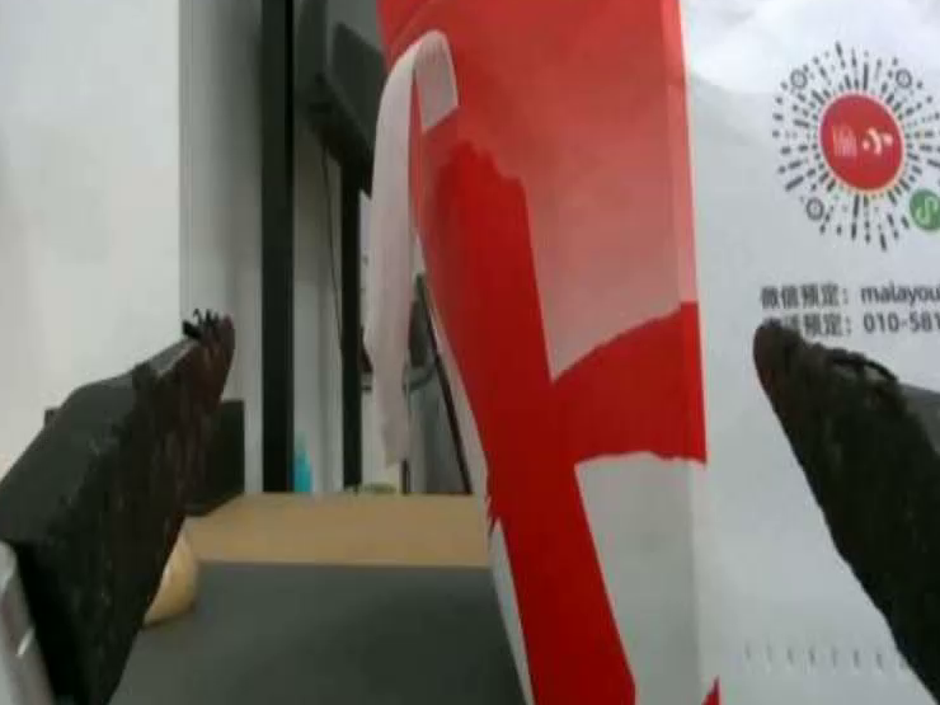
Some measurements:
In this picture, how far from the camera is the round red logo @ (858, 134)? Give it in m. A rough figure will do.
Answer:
0.17 m
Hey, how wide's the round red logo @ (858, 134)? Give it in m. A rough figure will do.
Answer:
0.02 m
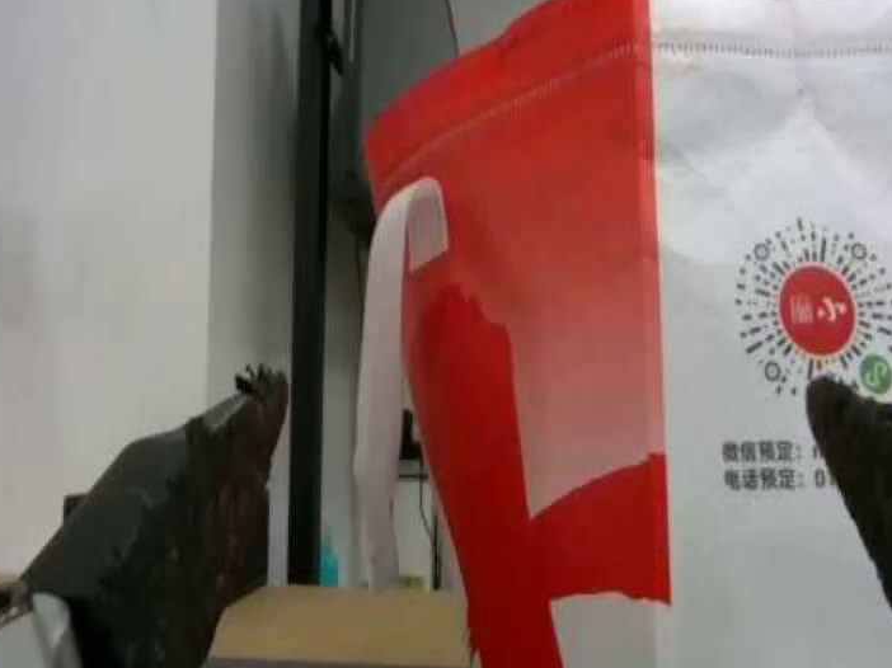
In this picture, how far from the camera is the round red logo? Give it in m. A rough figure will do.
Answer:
0.19 m
